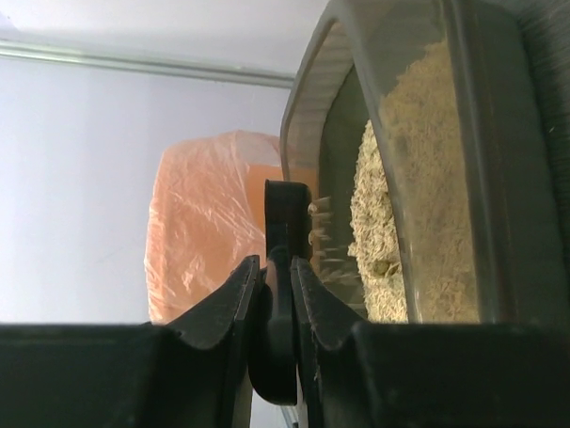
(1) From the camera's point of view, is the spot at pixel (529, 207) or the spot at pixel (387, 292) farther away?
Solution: the spot at pixel (387, 292)
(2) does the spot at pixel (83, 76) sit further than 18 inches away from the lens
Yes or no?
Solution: yes
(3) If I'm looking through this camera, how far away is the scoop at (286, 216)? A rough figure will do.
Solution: 8 inches
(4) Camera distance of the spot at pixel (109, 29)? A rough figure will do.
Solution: 29 inches
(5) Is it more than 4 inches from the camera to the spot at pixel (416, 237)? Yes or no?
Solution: yes
